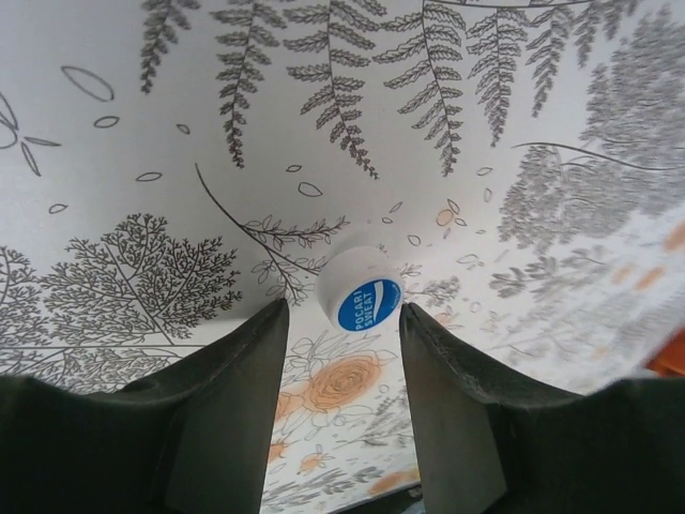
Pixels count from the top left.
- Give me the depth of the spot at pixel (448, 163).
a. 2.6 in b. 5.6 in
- b. 5.6 in
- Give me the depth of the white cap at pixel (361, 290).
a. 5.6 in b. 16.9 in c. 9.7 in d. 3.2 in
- a. 5.6 in
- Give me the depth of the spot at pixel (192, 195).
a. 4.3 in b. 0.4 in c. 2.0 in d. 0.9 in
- a. 4.3 in
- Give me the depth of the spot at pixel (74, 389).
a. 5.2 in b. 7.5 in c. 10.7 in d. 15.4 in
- a. 5.2 in
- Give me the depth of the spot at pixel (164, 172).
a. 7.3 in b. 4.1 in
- b. 4.1 in
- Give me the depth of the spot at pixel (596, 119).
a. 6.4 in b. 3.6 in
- a. 6.4 in
